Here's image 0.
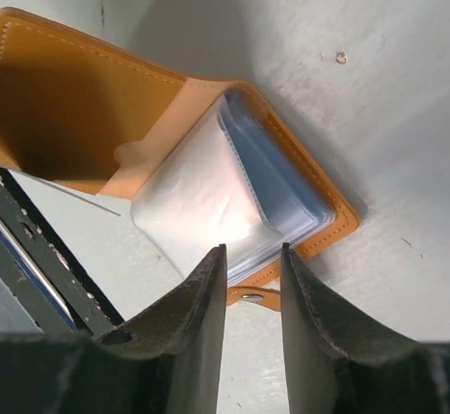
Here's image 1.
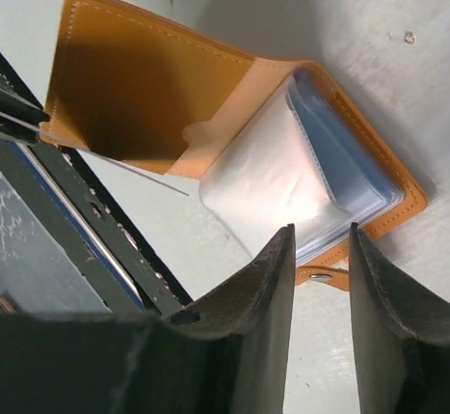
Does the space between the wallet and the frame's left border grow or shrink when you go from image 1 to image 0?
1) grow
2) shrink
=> 2
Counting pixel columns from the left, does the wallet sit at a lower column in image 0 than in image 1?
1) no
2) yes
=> 2
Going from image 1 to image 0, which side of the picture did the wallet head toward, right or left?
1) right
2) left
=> 2
